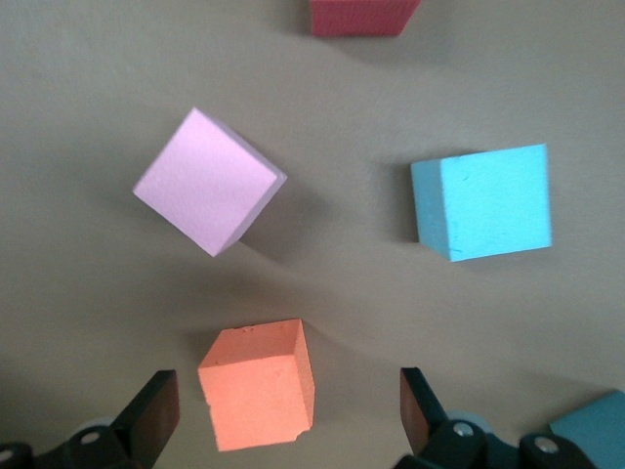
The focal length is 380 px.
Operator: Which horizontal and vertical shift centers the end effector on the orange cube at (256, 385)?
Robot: 24 millimeters left, 38 millimeters down
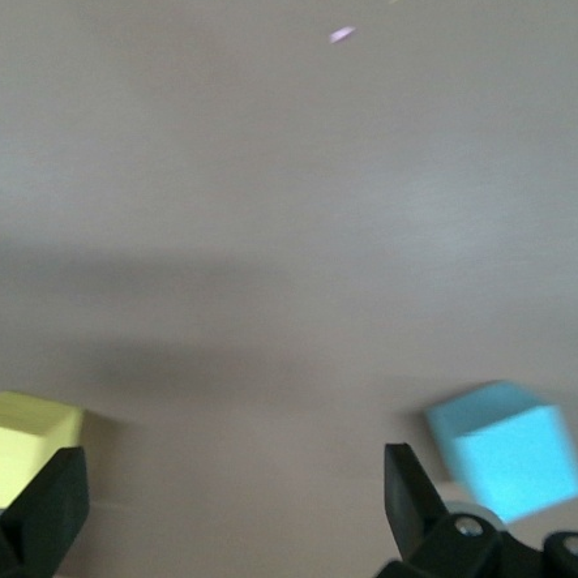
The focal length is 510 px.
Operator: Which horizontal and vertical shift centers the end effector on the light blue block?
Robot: 157 millimeters right, 69 millimeters down
